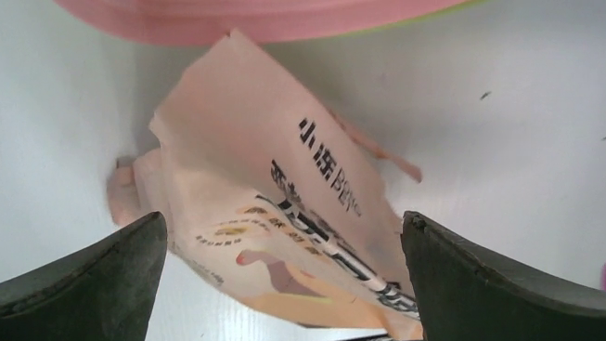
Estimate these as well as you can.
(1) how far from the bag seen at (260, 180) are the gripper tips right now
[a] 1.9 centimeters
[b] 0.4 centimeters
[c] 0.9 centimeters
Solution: a
